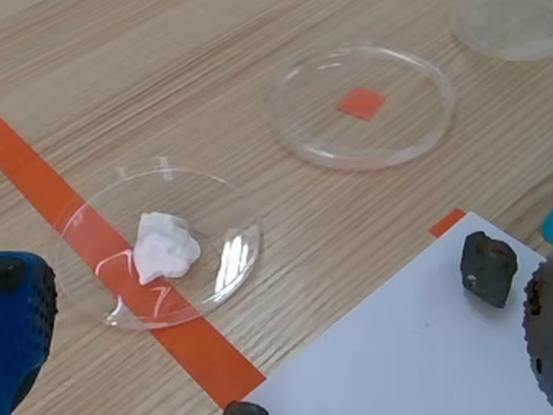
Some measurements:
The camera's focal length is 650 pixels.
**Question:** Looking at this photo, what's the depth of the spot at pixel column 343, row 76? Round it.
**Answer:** Close to 14 inches.

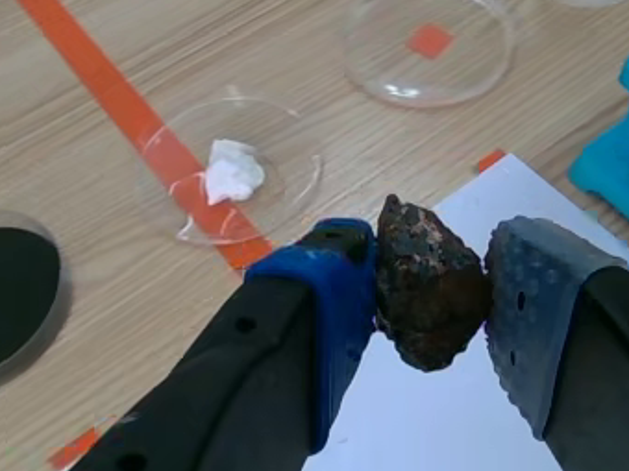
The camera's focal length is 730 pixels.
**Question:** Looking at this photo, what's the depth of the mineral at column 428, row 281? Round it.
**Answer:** Close to 5 inches.

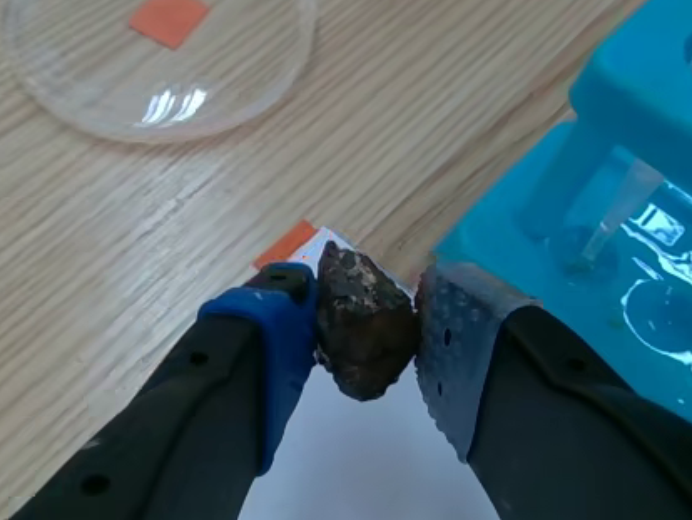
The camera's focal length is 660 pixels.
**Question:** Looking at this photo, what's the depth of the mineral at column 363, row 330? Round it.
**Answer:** Close to 5 inches.

